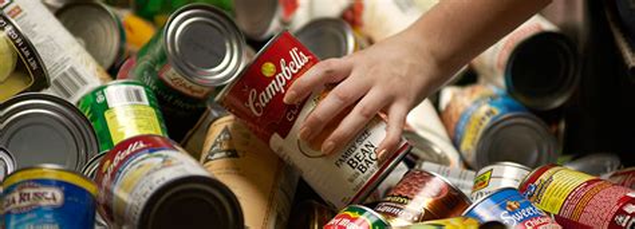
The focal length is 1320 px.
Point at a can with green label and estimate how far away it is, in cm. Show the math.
Position in the image: (122, 111)
Opposite edges: (79, 109), (161, 114)
Span in pixels = √((161 - 79)² + (114 - 109)²) = 82 px
Actual span ≈ 6.1 cm
Distance from the camera = focal length × actual span / span in pixels = 1320 × 6.1 / 82 = 98.2 cm
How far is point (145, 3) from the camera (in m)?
1.272
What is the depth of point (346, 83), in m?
0.937
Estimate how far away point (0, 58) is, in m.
0.968
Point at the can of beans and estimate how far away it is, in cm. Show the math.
Position in the image: (288, 118)
Opposite edges: (247, 67), (371, 190)
Span in pixels = √((371 - 247)² + (190 - 67)²) = 175 px
Actual span ≈ 12.4 cm
Distance from the camera = focal length × actual span / span in pixels = 1320 × 12.4 / 175 = 93.5 cm
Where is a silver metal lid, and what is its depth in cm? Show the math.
Position in the image: (204, 44)
Opposite edges: (173, 14), (236, 77)
Span in pixels = √((236 - 173)² + (77 - 14)²) = 89 px
Actual span ≈ 7.0 cm
Distance from the camera = focal length × actual span / span in pixels = 1320 × 7.0 / 89 = 103.8 cm
